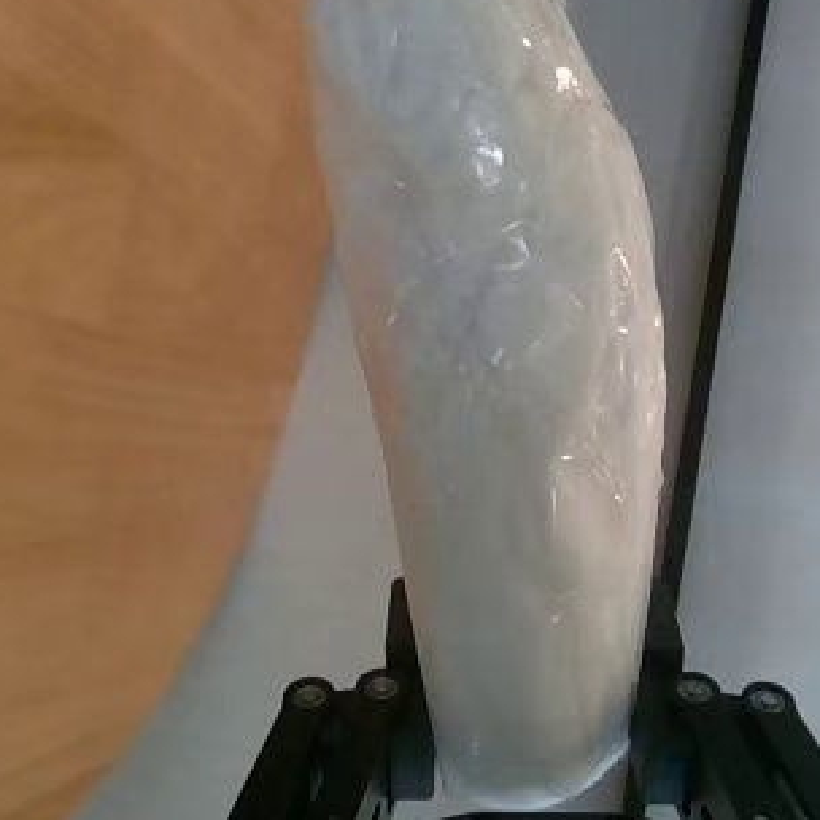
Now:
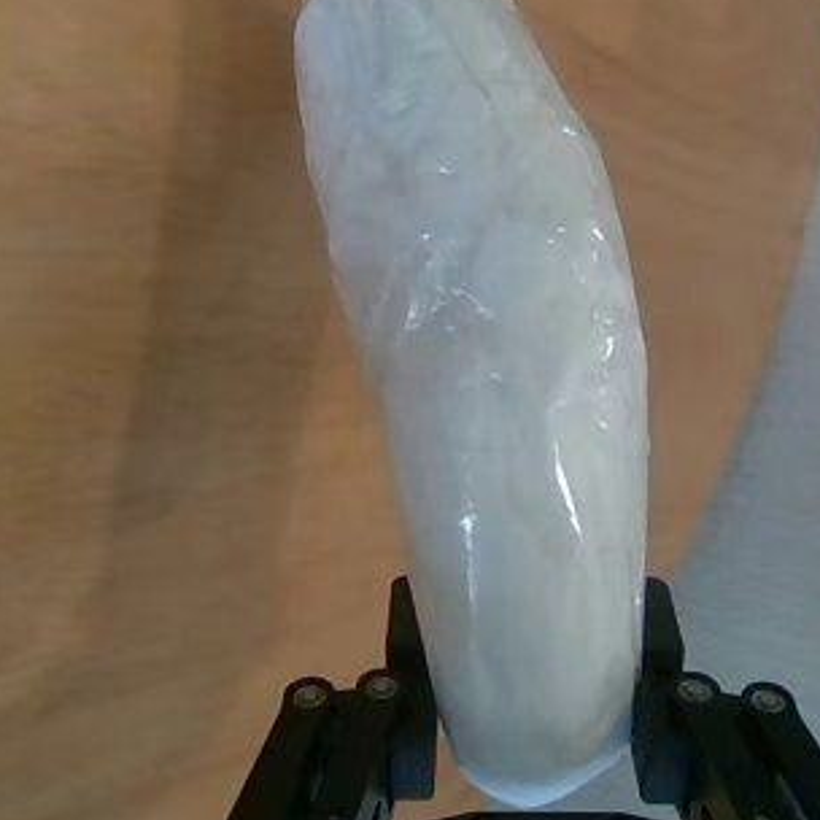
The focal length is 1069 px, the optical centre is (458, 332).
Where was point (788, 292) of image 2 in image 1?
[268, 482]
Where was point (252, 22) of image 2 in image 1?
out of view
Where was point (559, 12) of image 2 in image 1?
[37, 304]
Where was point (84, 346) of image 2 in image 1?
out of view
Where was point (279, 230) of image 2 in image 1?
out of view
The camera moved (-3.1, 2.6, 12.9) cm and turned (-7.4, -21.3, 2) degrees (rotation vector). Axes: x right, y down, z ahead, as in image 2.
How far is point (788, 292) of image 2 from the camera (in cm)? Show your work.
Same point in image 1: (268, 482)
Lens distortion: small
With the camera's turn undone = (268, 482) rotated by (7.4, 21.3, -2) degrees = (673, 341)
Shift in x = 673 - 788 = -115 px
Pixels from centre = 673 - 458 = 215 px
Depth = (focal length · move right - pixels from centre · move ahead) / shift = (1069 · (-3.1) - 215 · 12.9) / (-115) = (-3313.9 - 2773.5) / (-115) = -6087.4 / (-115) = 52.9 cm
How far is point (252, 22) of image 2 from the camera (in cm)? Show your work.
Same point in image 1: out of view, so can't triangulate
Depth ≈ 19.1 cm
